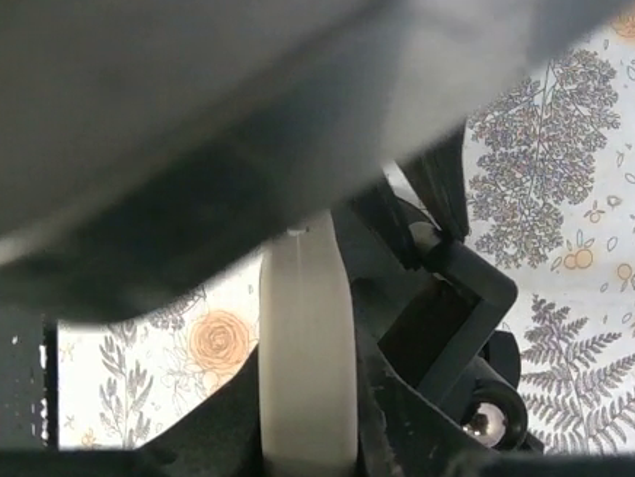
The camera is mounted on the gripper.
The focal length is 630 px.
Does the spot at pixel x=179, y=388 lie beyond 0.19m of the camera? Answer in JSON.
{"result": true}
